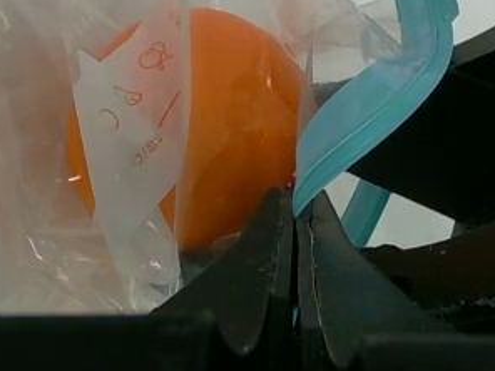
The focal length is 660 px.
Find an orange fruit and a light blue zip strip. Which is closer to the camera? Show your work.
Orange fruit: at (246, 82), depth ≈ 16.9 cm
Light blue zip strip: at (388, 91), depth ≈ 13.8 cm
Compare the depths: 13.8 < 16.9
Answer: light blue zip strip
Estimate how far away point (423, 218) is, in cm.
44.0
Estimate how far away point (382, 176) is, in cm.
22.7
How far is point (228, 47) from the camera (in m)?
0.173
